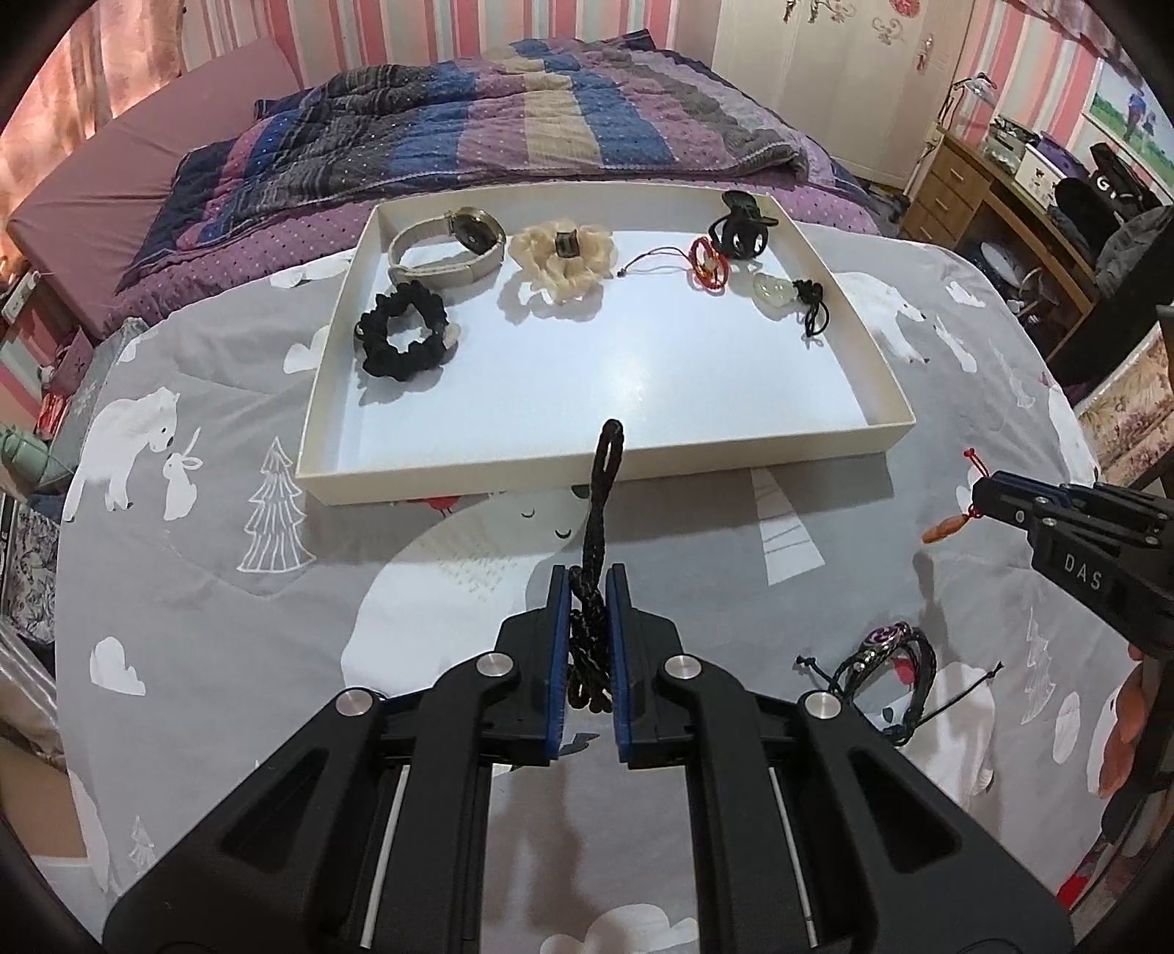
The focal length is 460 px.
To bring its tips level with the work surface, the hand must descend 7cm.
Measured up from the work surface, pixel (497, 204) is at 2cm.
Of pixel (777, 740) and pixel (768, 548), pixel (768, 548) is lower.
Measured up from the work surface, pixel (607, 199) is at 2cm.
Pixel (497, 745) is 12cm above the work surface.
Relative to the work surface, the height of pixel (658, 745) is 12cm.
